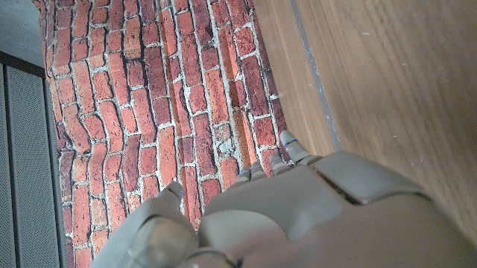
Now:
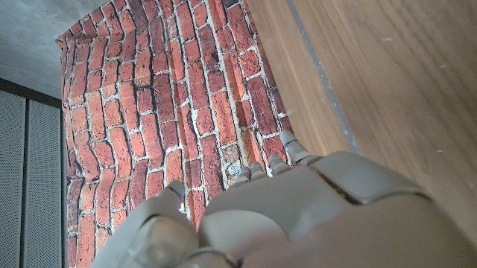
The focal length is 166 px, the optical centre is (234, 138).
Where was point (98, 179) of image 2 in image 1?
[89, 152]
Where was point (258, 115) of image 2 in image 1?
[250, 96]
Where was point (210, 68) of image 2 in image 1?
[204, 44]
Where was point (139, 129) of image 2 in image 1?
[130, 104]
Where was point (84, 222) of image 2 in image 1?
[78, 193]
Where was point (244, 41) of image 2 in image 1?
[240, 16]
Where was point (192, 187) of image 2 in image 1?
[184, 163]
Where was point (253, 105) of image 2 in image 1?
[246, 85]
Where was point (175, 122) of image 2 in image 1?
[167, 98]
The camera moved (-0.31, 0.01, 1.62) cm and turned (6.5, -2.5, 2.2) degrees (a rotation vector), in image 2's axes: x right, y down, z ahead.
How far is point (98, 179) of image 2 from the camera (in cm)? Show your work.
In image 1: (89, 152)
Lens distortion: small
Corrected for the turn = (89, 152) rotated by (-6.5, 2.5, -2.2) degrees = (100, 176)
Disparity in y = 176 - 179 = -3 px, too small to triangulate
Depth ≈ 61.7 cm
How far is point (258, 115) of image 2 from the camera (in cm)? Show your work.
In image 1: (250, 96)
Lens distortion: small
Corrected for the turn = (250, 96) rotated by (-6.5, 2.5, -2.2) degrees = (256, 115)
Disparity in x = 256 - 258 = -2 px, too small to triangulate
Depth ≈ 53.2 cm
